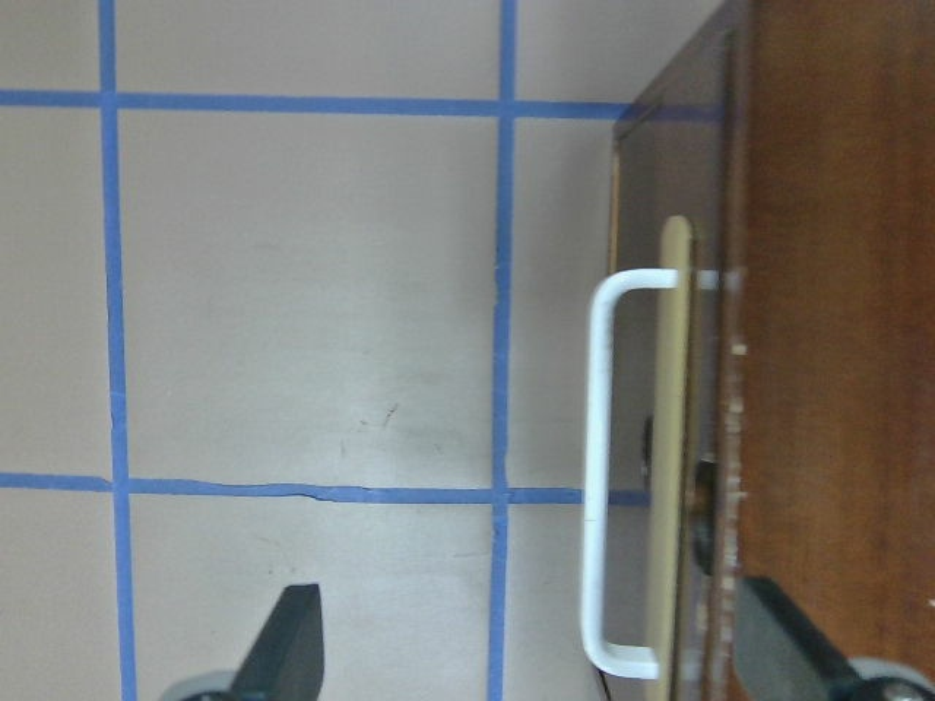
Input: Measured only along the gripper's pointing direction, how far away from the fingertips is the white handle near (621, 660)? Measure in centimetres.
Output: Around 11.7 cm.
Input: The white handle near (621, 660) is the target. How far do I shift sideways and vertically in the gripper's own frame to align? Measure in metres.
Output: Right by 0.050 m, down by 0.086 m.
